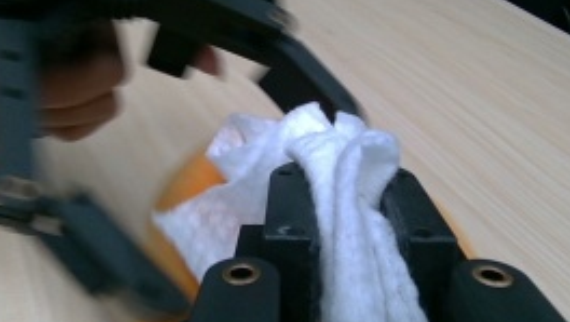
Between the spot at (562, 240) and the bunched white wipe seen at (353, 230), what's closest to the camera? bunched white wipe seen at (353, 230)
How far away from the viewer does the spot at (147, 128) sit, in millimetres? 306
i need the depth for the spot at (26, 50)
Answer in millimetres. 122
